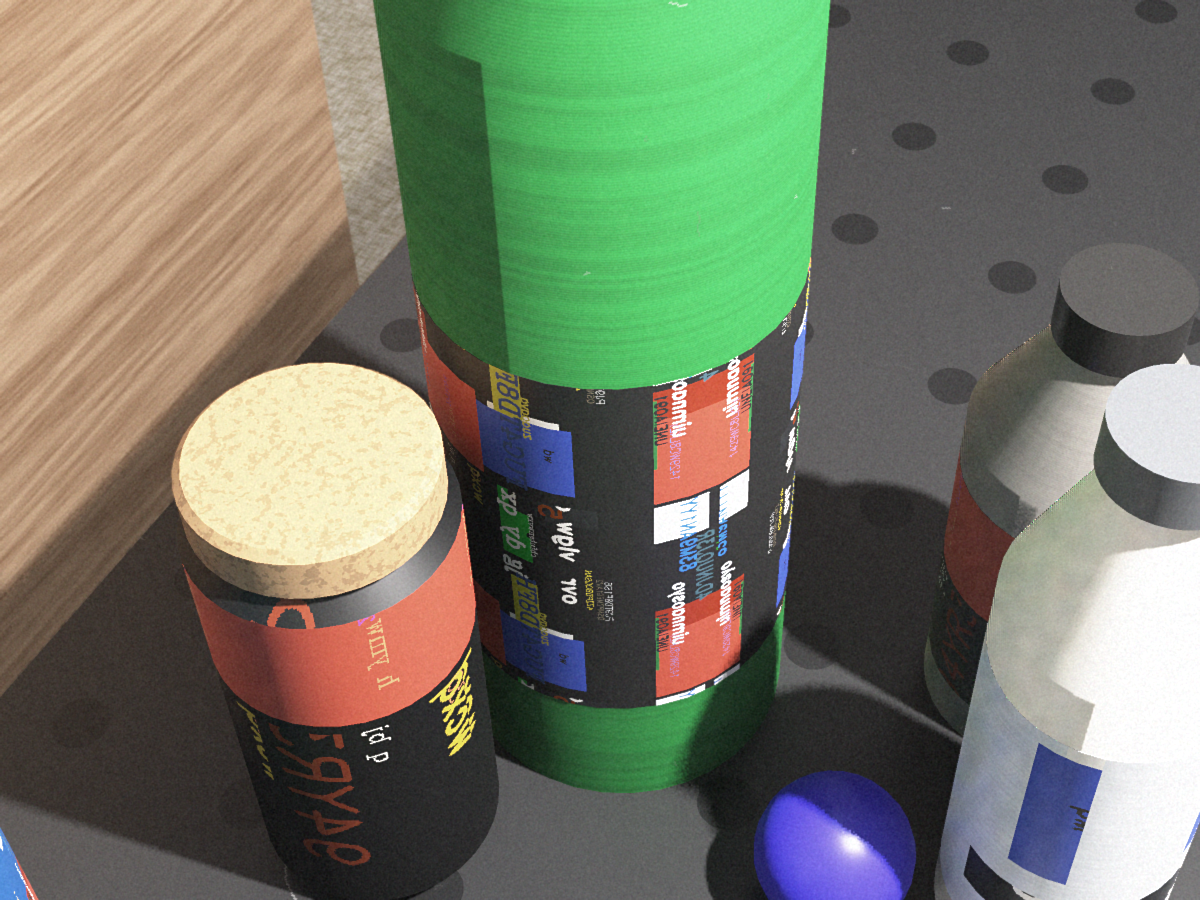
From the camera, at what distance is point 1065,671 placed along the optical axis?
0.358 meters

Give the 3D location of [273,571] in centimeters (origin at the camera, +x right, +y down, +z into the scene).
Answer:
(-6.6, 2.4, 36.7)

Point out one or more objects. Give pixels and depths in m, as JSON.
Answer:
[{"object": "ball", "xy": [834, 841], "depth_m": 0.433}]

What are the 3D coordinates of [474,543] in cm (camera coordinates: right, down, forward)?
(-3.0, 2.2, 43.5)

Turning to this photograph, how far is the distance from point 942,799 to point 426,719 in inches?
5.93

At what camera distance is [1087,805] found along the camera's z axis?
38.2cm

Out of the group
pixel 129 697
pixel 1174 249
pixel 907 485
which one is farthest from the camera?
pixel 1174 249

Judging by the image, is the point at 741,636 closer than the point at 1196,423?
No

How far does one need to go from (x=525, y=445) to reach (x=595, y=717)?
99 mm

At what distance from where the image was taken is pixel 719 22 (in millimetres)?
317

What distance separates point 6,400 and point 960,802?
75.7cm

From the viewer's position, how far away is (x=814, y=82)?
0.349 m

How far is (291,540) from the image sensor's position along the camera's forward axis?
366 mm

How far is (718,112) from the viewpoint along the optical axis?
0.327 metres

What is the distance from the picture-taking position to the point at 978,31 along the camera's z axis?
0.713 metres

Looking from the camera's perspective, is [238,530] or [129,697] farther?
[129,697]

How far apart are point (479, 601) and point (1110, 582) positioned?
166 millimetres

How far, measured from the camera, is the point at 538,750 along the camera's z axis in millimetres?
484
